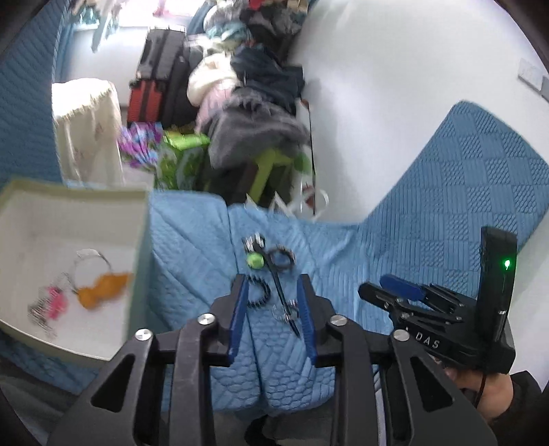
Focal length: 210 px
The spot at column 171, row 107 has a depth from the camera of 112.0 cm.
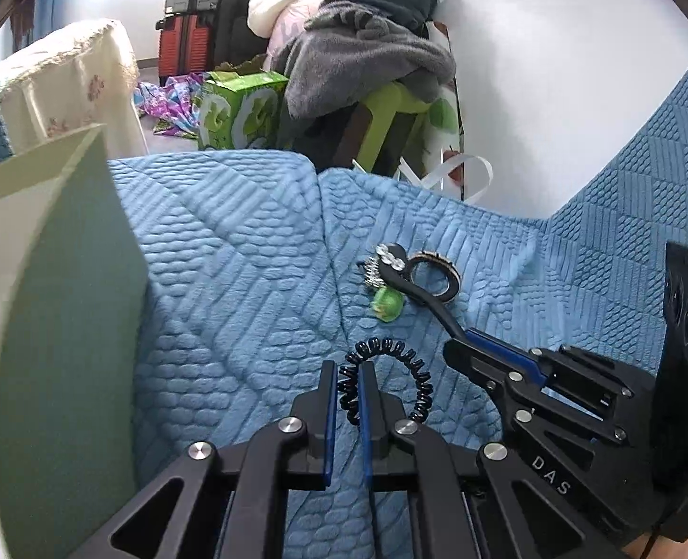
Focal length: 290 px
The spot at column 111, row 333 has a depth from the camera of 10.1 cm.
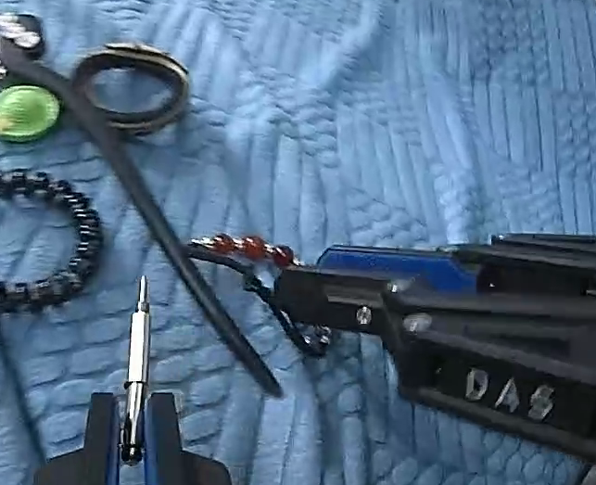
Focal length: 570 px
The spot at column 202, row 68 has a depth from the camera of 25.7 cm.
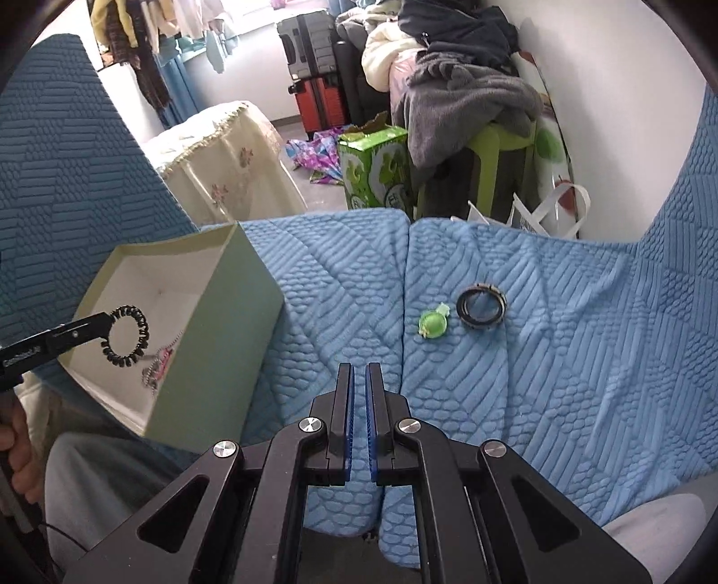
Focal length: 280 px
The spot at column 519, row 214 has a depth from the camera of 50.8 cm.
